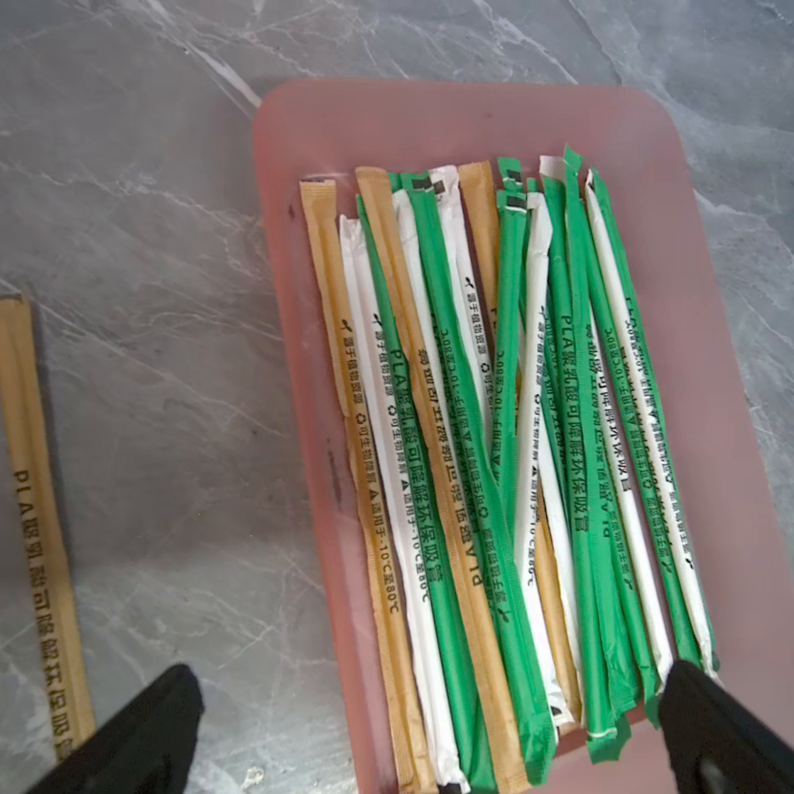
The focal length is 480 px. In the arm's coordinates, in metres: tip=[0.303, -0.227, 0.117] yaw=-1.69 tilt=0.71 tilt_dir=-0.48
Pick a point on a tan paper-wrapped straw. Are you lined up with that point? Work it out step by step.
Tan paper-wrapped straw: at (417, 791)
Going straight down, the gripper lands at: (364, 604)
Offset right in the picture ≈ 0.022 m
Offset up in the picture ≈ -0.063 m
Picture right, in the arm's axes = (cos(yaw), sin(yaw)) = (cos(-1.69), sin(-1.69)) = (-0.119, -0.993)
Picture up, in the arm's axes = (-sin(yaw), cos(yaw)) = (0.993, -0.119)
Move = offset right · picture right + offset up · picture up = 0.022 · (-0.119, -0.993) + (-0.063) · (0.993, -0.119) = (-0.065, -0.014) m
New position = tip + move = (0.303, -0.227) + (-0.065, -0.014) = (0.238, -0.241) m
Distance to move = √((-0.065)² + (-0.014)²) = 0.066 m
Lined up (within 0.02 m)? 0.066 ≥ 0.02, so no
